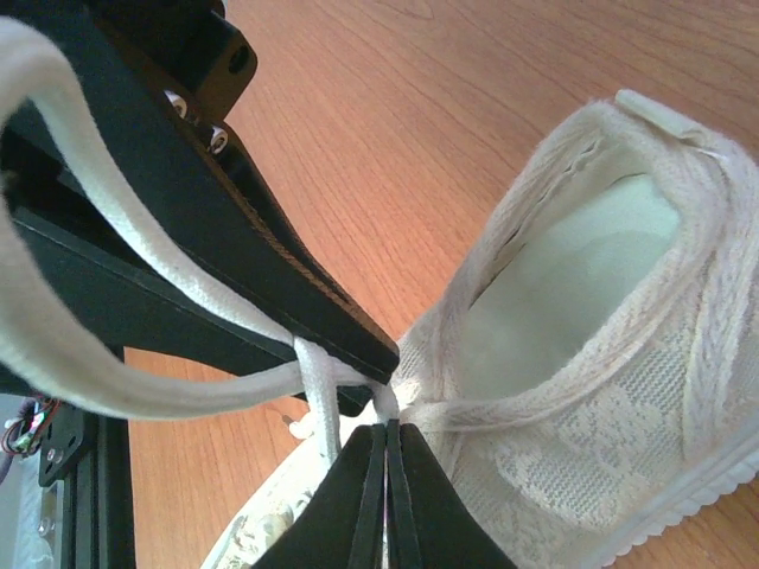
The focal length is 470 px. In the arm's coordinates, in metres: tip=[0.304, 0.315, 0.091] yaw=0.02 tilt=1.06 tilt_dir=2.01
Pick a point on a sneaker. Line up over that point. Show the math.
Sneaker: pixel (578, 378)
Spot straight below the gripper: (385, 448)
Gap right in the picture ≈ 0.038 m
Gap up in the picture ≈ 0.011 m
Picture right, in the arm's axes = (cos(yaw), sin(yaw)) = (cos(0.02), sin(0.02)) = (1.000, 0.020)
Picture up, in the arm's axes = (-sin(yaw), cos(yaw)) = (-0.020, 1.000)
Move = gap right × picture right + gap up × picture up = 0.038 × (1.000, 0.020) + 0.011 × (-0.020, 1.000) = (0.038, 0.012) m
Target = tip + move = (0.304, 0.315) + (0.038, 0.012) = (0.342, 0.327) m
Length of the move = √(0.038² + 0.012²) = 0.040 m
Already lined up (within 0.02 m)? 0.040 ≥ 0.02, so no
